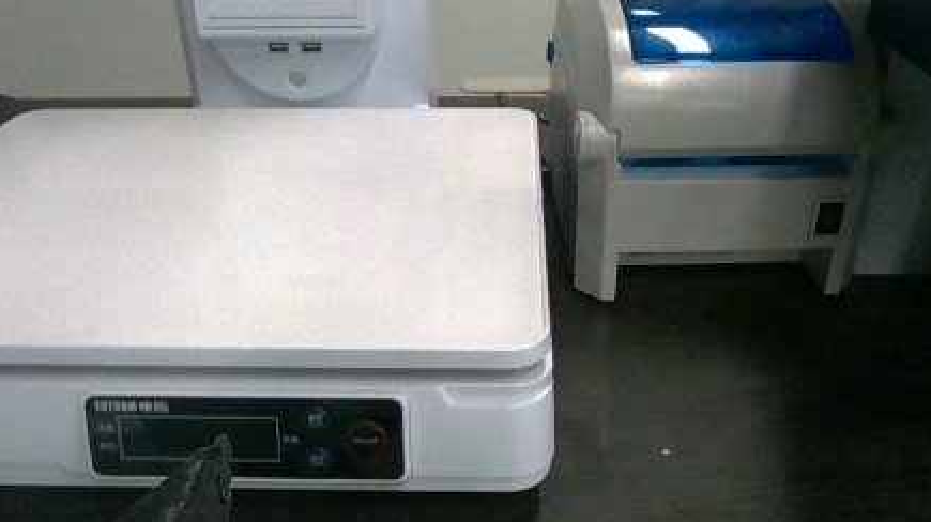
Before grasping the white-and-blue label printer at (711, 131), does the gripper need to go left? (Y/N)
N

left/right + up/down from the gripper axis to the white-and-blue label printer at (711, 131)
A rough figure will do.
right 11 cm, down 11 cm

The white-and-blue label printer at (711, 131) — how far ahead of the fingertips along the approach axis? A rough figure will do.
39 cm

